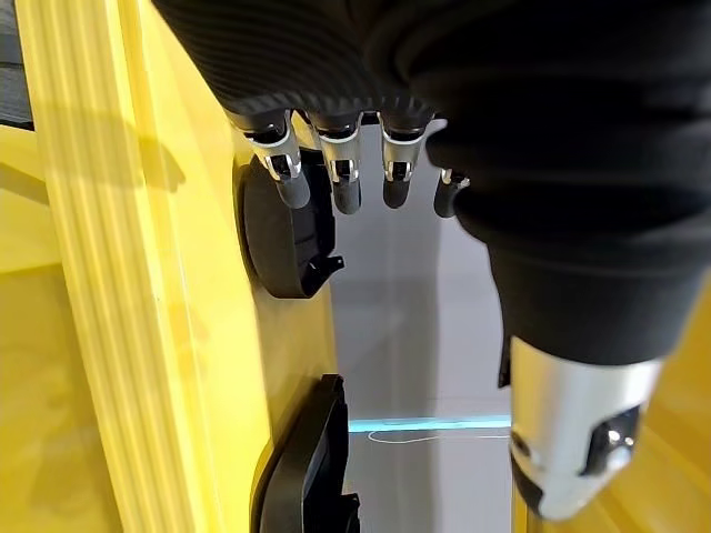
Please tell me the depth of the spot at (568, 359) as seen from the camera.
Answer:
around 6.1 cm
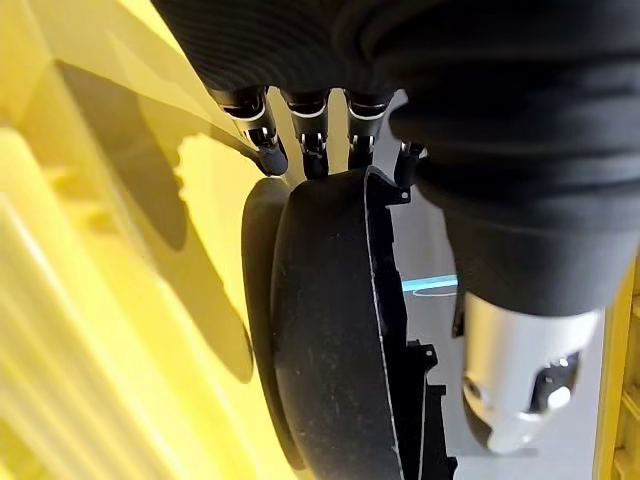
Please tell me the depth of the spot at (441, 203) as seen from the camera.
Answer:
around 6.3 cm
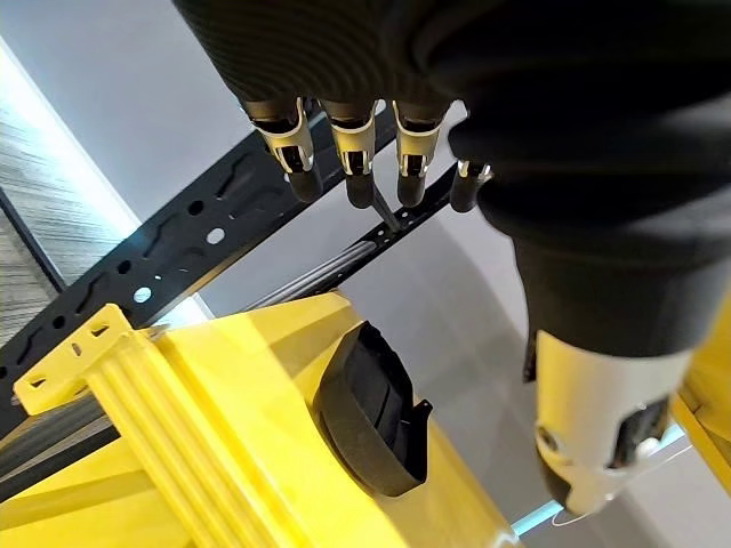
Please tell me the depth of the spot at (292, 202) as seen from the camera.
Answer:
around 22.1 cm
